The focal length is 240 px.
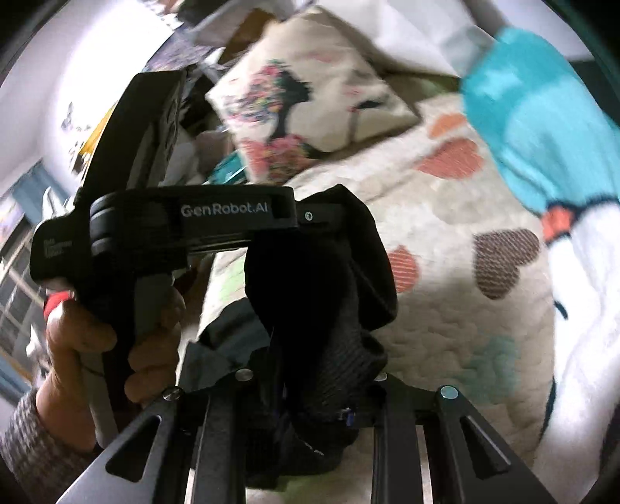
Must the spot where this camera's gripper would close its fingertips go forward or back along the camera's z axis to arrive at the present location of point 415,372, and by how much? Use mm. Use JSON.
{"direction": "forward", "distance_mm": 38}

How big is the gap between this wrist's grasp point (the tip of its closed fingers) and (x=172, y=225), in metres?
0.090

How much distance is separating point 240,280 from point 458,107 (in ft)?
1.676

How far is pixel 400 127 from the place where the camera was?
34.9cm

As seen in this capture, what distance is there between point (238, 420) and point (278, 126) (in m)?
0.471

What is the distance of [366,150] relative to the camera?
1.283ft

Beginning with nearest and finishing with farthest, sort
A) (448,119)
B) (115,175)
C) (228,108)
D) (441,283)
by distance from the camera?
(115,175)
(441,283)
(448,119)
(228,108)

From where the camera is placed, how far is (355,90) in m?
0.337

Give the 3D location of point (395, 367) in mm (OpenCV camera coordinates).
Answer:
(76, 85, 181)

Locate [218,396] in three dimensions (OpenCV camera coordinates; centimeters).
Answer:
(-2.9, 4.3, 6.6)

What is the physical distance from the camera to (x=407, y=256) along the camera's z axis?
23.8 cm

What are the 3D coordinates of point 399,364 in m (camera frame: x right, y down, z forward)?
(0.079, 0.083, 0.181)

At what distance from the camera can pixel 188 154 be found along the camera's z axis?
74.2 centimetres

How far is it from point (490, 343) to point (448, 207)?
0.157m

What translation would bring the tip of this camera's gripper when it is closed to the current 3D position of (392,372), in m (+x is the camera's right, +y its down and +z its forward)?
(0.071, 0.053, 0.050)

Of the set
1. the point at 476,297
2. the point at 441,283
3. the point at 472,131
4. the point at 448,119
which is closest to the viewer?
the point at 476,297

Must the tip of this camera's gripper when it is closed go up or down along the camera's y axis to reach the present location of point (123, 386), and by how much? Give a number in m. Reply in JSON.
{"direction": "down", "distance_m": 0.034}

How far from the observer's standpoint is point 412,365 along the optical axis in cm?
17.4

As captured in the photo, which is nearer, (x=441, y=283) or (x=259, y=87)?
(x=441, y=283)

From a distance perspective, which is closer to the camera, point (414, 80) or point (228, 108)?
point (414, 80)

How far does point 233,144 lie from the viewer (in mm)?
757

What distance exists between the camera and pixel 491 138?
164mm

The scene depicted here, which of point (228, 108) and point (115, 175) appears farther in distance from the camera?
point (228, 108)

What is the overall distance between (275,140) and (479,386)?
1.599 feet

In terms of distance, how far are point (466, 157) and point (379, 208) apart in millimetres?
148

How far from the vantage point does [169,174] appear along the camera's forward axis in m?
0.691

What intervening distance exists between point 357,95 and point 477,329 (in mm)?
405
